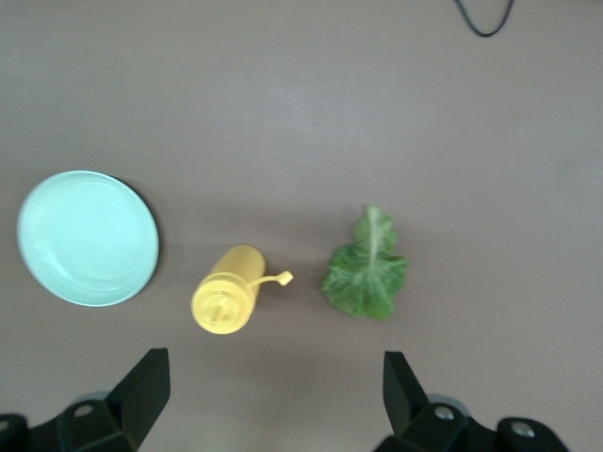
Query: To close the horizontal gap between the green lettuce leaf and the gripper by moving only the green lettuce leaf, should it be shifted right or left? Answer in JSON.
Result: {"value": "left"}
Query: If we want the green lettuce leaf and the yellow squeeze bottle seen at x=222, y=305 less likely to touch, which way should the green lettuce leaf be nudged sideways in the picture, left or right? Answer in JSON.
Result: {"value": "right"}
